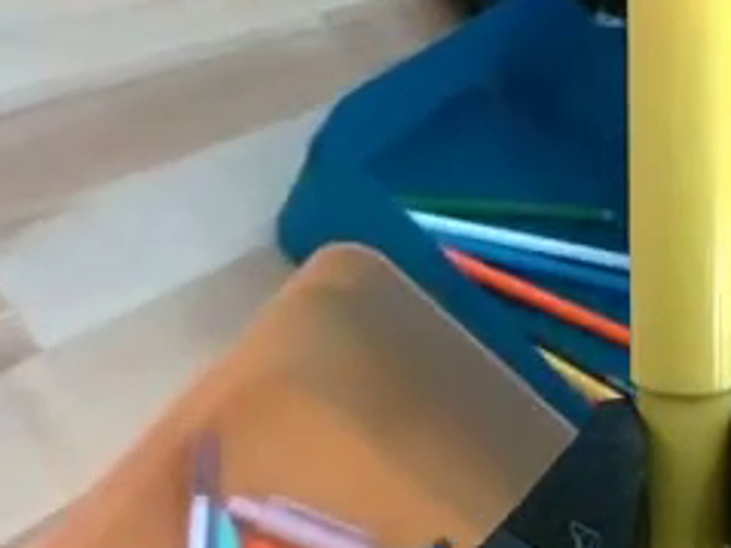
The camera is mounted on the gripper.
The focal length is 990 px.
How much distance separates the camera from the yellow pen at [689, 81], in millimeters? 87mm
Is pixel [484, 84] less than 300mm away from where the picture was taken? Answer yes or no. No
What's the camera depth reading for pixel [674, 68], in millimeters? 88mm
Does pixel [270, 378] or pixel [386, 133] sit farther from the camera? Pixel [386, 133]
